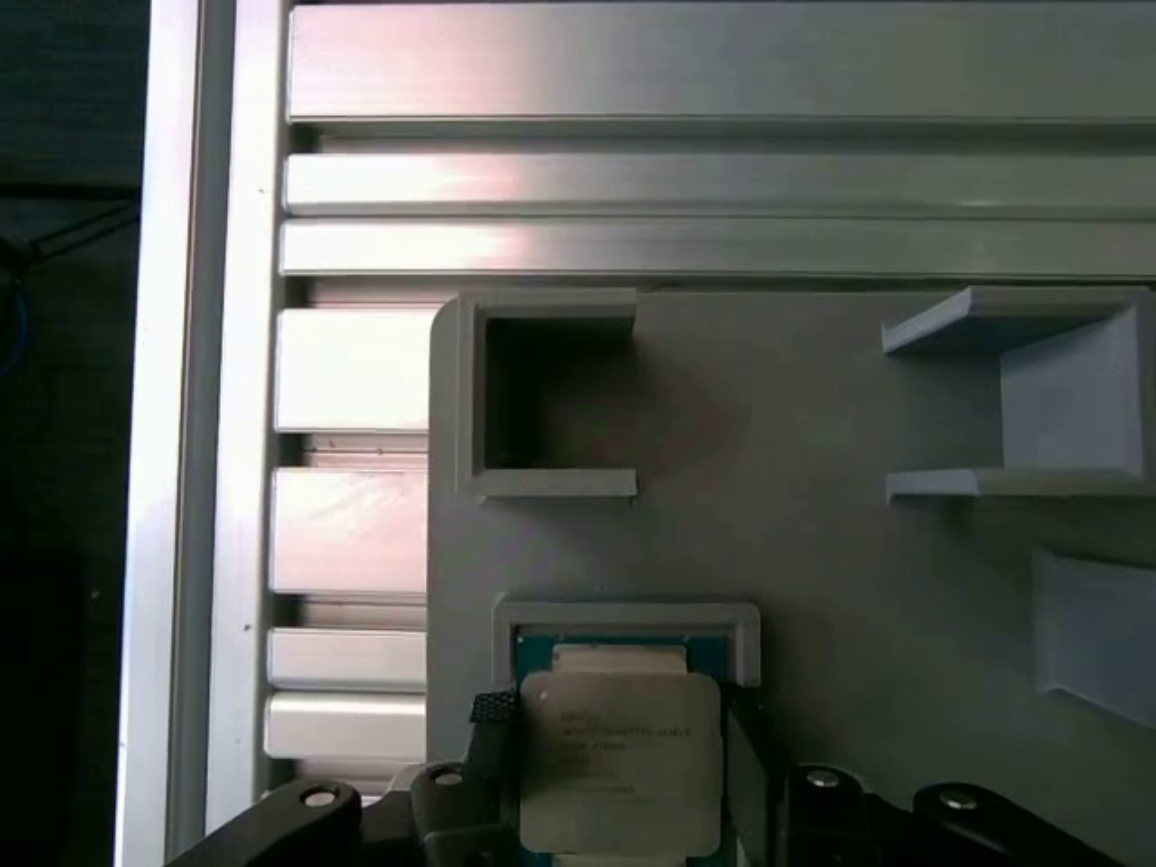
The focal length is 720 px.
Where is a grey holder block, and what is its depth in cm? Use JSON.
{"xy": [519, 338], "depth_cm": 15.3}
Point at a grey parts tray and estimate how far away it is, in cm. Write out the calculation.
Position in the image: (761, 416)
Edges: (428, 578), (1032, 578)
Apparent span = 1032 − 428 = 604 px
Actual span ≈ 14.0 cm
Distance from the camera = focal length × actual span ÷ apparent span = 720 × 14.0 ÷ 604 = 16.7 cm
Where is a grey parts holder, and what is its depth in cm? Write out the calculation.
Position in the image: (1070, 351)
Edges: (1018, 288), (1022, 496)
Apparent span = √((1022 − 1018)² + (496 − 288)²) = 208 px
Actual span ≈ 3.8 cm
Distance from the camera = focal length × actual span ÷ apparent span = 720 × 3.8 ÷ 208 = 13.2 cm
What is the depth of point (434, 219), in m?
0.181
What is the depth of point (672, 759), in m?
0.148
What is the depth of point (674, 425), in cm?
16.9
